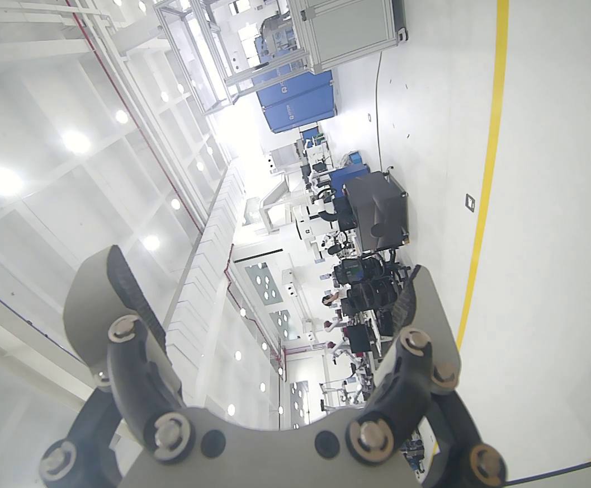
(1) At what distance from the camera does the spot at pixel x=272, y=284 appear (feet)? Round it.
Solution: ~25 feet.
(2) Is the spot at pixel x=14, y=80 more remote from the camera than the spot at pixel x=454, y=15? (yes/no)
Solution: Yes.
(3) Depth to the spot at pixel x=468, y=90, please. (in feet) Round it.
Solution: ~5 feet.
